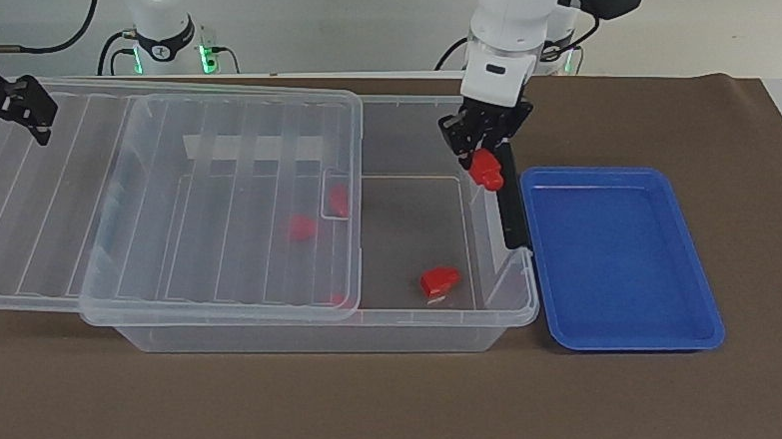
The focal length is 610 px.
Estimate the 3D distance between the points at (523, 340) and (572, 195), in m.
0.295
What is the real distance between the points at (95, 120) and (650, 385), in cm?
91.1
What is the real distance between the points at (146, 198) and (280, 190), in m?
0.185
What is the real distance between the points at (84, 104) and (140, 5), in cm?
33.9
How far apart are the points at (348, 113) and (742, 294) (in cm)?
69.4
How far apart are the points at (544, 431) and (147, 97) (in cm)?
76.8
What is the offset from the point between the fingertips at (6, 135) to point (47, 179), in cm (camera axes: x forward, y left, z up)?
13.3, 1.8, -4.9
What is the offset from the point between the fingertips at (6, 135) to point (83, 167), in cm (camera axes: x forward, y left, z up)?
14.6, -2.7, -3.1
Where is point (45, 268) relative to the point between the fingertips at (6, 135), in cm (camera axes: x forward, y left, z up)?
4.5, -2.4, -16.5
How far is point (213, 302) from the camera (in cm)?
76.0
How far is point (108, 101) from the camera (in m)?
0.944
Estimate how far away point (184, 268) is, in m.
0.785
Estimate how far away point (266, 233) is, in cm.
82.4
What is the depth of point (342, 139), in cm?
92.7
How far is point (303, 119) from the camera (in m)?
0.947
